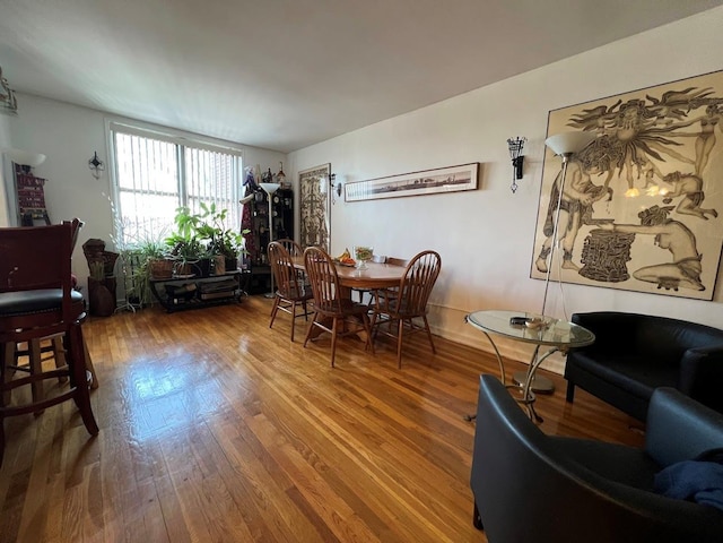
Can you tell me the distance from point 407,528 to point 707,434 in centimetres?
103

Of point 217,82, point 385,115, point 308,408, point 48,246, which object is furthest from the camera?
point 385,115

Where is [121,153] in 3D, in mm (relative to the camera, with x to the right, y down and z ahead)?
(-3291, -1618, 4059)

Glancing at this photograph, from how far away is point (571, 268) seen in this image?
248cm

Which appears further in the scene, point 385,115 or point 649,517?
point 385,115

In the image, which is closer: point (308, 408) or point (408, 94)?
point (308, 408)

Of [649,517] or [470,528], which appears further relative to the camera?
[470,528]

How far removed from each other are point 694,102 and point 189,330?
470 centimetres

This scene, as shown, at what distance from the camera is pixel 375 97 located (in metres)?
3.23

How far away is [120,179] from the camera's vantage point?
4.07 meters

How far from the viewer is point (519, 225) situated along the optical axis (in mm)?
2768

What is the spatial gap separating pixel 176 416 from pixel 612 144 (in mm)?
3606

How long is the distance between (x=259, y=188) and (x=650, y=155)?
493 centimetres

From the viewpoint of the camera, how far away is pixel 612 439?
1692mm

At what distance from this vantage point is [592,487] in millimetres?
648

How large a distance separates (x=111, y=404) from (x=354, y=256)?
125 inches

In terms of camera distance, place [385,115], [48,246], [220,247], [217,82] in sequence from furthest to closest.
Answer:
[220,247], [385,115], [217,82], [48,246]

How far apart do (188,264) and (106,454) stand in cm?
306

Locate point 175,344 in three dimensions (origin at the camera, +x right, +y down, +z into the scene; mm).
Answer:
(-1844, 723, 2938)

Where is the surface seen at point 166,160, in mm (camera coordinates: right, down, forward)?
(-2926, -1671, 4445)

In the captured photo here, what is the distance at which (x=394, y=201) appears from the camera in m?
3.86

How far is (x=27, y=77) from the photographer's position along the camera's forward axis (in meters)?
2.97

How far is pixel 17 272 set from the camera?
1.38m
